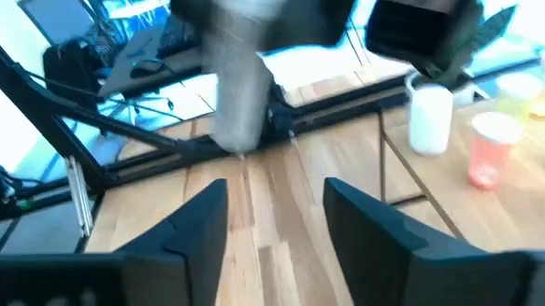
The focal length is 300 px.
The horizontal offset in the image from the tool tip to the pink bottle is 17.0 centimeters to the right.
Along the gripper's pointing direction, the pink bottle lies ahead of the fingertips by 11.2 centimeters.
